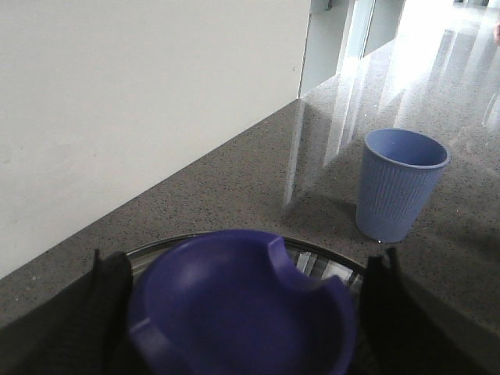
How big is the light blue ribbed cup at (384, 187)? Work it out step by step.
Real span ≈ 11.9 cm
Edges: (360, 230), (417, 132)
Apparent span = sqrt((417 - 360)^2 + (230 - 132)^2) = 113 px
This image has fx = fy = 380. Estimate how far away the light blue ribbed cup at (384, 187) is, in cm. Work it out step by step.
Distance from the camera = focal length * real span / apparent span = 380 * 11.9 / 113 = 40.0 cm
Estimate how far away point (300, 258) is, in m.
0.187
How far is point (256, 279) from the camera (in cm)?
12.4
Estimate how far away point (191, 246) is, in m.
0.125
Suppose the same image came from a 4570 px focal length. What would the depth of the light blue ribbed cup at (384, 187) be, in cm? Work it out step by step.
Distance from the camera = focal length * real span / apparent span = 4570 * 11.9 / 113 = 481.3 cm
